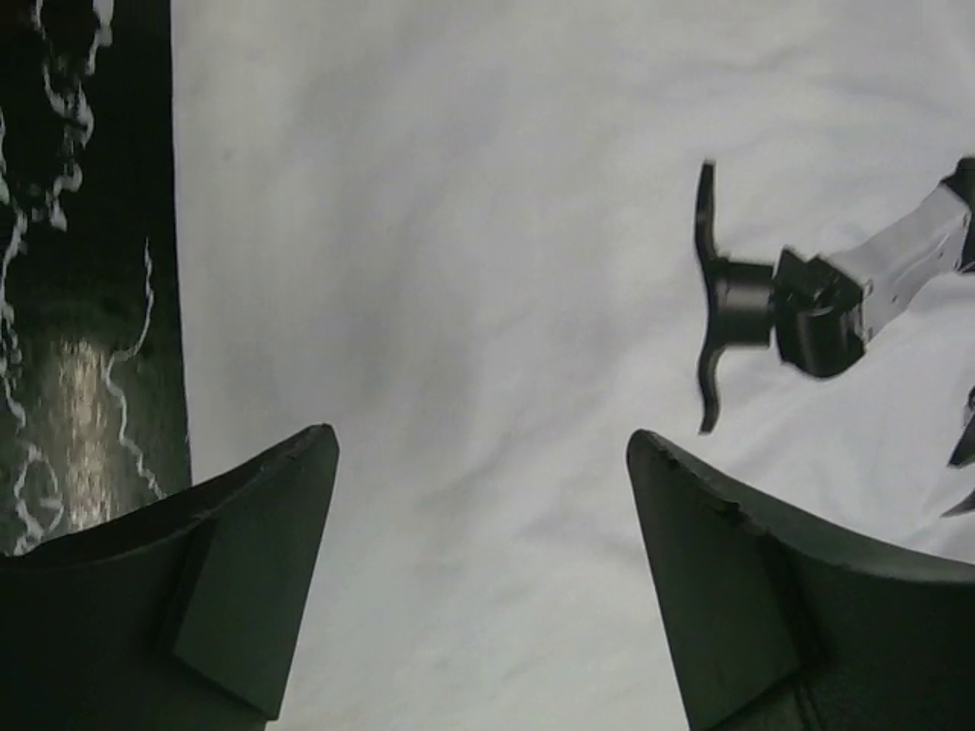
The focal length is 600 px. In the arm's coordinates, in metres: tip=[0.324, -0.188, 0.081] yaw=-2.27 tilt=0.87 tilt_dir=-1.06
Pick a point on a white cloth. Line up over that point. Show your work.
White cloth: at (437, 262)
Spot straight below the gripper: (409, 412)
Offset right in the image: about 0.010 m
Offset up in the image: about 0.054 m
Image right, in the arm's axes = (cos(yaw), sin(yaw)) = (cos(-2.27), sin(-2.27)) = (-0.644, -0.765)
Image up, in the arm's axes = (-sin(yaw), cos(yaw)) = (0.765, -0.644)
Move = offset right * image right + offset up * image up = 0.010 * (-0.644, -0.765) + 0.054 * (0.765, -0.644) = (0.035, -0.042) m
Target = tip + move = (0.324, -0.188) + (0.035, -0.042) = (0.359, -0.230) m
Length of the move = sqrt(0.035^2 + (-0.042)^2) = 0.055 m
Lined up before moving (within 0.02 m)? 0.055 >= 0.02, so no
